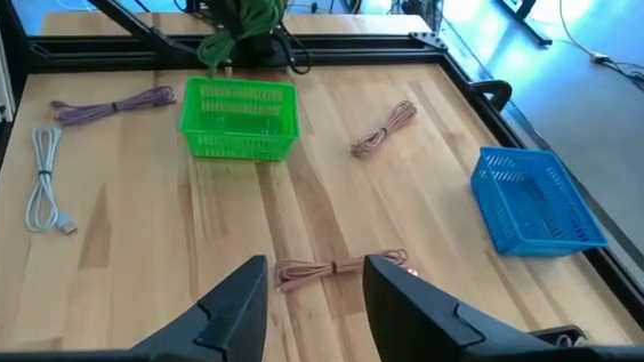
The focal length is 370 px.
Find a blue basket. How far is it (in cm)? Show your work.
Pixel: (536, 217)
Opposite edges: (513, 148), (555, 257)
Size in pixels = √((555 - 513)² + (257 - 148)²) = 117 px
Physical size ≈ 15.4 cm
Depth = focal length · physical size / size in pixels = 370 · 15.4 / 117 = 48.7 cm
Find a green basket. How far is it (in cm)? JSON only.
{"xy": [236, 117], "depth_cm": 56.2}
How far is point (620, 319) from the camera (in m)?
0.438
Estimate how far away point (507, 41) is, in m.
2.665
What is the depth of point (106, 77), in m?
0.583
